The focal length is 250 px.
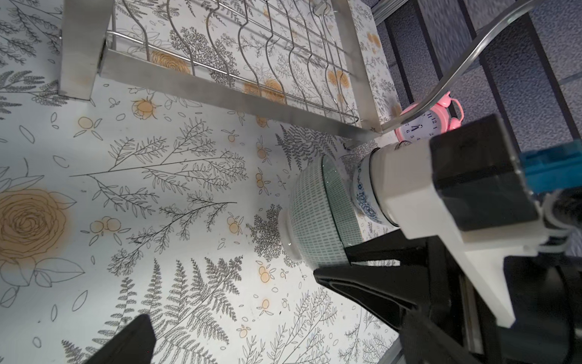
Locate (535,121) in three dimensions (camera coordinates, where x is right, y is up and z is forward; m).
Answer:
(0.548, 0.127, 0.609)

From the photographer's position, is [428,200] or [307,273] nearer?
[428,200]

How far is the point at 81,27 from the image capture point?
0.443 feet

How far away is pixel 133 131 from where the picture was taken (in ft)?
0.691

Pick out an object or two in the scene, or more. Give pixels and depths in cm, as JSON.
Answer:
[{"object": "rack", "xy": [81, 25], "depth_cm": 13.4}]

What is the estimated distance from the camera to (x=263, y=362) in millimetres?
243

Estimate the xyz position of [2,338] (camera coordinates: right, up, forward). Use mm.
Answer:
(-163, -83, 134)

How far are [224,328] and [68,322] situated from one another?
11.5cm

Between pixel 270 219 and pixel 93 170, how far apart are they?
173 millimetres

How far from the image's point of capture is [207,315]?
0.713 feet

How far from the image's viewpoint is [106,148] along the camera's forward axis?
0.193 m

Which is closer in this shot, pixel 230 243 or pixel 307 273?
pixel 230 243

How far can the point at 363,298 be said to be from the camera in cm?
19.0

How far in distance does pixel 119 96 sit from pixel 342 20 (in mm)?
395

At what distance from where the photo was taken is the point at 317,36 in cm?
48.6

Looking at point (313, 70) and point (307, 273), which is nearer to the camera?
point (307, 273)

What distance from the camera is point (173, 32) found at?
0.263 m

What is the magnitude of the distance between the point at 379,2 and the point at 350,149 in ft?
1.937
